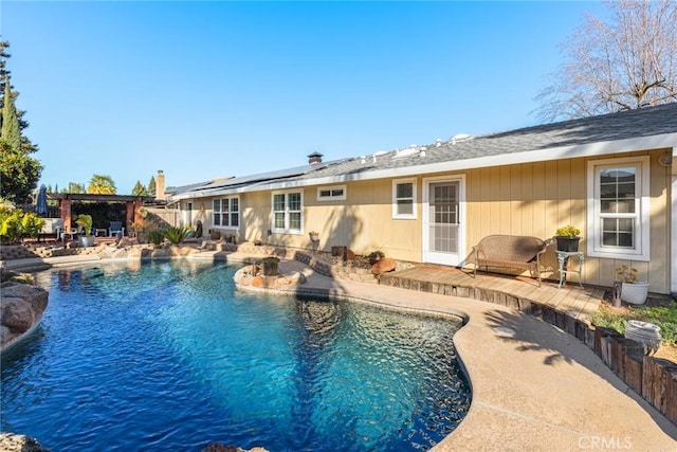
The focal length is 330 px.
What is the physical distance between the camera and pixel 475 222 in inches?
322

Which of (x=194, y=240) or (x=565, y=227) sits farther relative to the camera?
(x=194, y=240)

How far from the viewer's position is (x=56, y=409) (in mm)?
3377

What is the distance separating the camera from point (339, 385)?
3775mm

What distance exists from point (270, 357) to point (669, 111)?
31.2 ft

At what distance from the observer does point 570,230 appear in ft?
20.5

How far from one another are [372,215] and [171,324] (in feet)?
21.5

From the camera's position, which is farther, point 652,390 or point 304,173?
point 304,173

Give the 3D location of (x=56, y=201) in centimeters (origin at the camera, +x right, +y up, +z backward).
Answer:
(-2113, 182, -2480)

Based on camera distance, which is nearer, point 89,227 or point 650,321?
point 650,321

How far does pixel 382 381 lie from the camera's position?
3.83 m

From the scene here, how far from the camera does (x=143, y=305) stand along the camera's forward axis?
7.14m

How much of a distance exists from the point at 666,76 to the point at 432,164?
14932 millimetres

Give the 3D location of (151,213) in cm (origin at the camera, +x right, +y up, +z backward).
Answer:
(-1190, 81, -2109)

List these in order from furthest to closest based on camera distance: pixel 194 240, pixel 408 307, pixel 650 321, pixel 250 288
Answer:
pixel 194 240 → pixel 250 288 → pixel 408 307 → pixel 650 321

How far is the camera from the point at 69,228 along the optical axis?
61.7 ft

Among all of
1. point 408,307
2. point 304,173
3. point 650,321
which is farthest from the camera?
point 304,173

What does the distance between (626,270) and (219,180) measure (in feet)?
88.1

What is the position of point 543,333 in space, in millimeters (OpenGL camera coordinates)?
(2937, -1548, -4746)

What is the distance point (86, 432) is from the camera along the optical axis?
3.02 m

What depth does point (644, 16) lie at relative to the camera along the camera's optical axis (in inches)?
577

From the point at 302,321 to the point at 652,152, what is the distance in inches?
268

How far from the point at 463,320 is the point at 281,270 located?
19.0 ft
